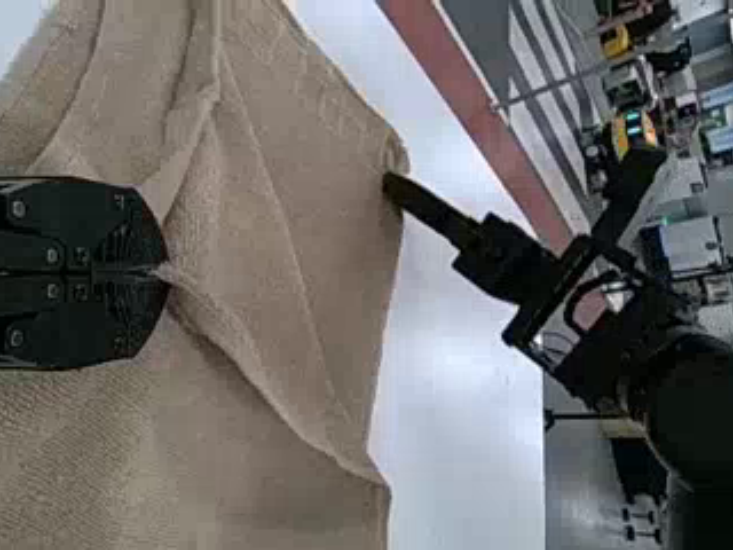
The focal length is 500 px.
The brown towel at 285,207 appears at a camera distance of 37.4 centimeters.
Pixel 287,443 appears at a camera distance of 32.7 centimeters.
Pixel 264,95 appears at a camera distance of 37.5 centimeters.
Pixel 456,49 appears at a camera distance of 324.1 centimeters.
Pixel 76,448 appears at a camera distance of 22.6 centimeters.
